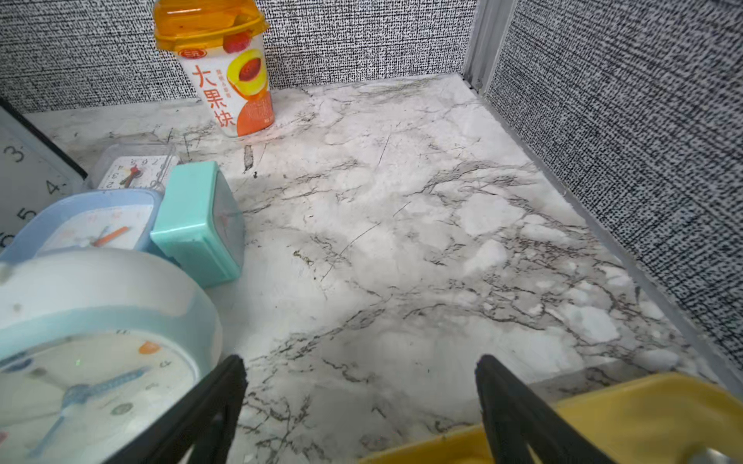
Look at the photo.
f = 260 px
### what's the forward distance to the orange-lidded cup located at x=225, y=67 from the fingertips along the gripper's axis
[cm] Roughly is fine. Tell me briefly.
Roughly 22cm ahead of the tips.

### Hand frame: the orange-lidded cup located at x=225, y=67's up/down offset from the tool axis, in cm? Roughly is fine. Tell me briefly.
Nudge it 10cm up.

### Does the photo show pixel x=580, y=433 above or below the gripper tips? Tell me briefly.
In the photo, pixel x=580, y=433 is below the gripper tips.

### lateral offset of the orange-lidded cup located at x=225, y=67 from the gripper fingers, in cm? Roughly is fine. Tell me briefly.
It's 13cm to the left.

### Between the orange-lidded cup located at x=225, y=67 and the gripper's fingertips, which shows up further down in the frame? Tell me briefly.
The gripper's fingertips are further down in the frame.

